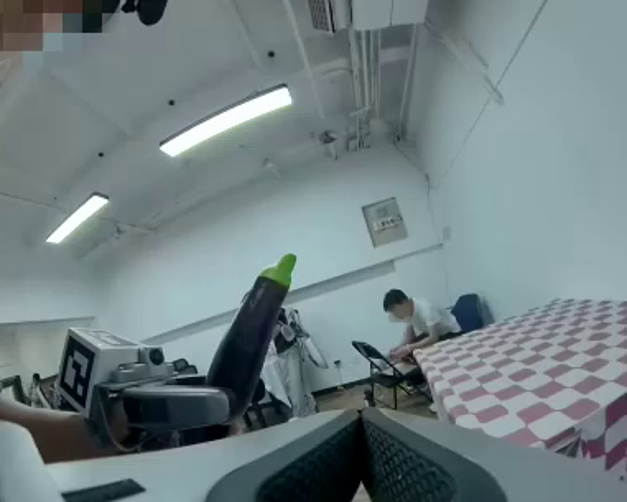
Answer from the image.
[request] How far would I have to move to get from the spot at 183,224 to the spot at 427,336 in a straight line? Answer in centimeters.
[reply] 381.1 cm
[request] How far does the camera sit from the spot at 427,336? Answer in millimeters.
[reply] 2051 mm
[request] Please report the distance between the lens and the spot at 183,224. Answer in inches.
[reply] 152.8 in
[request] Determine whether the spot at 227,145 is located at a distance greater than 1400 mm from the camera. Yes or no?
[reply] yes
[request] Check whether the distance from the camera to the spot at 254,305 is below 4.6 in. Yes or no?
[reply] no
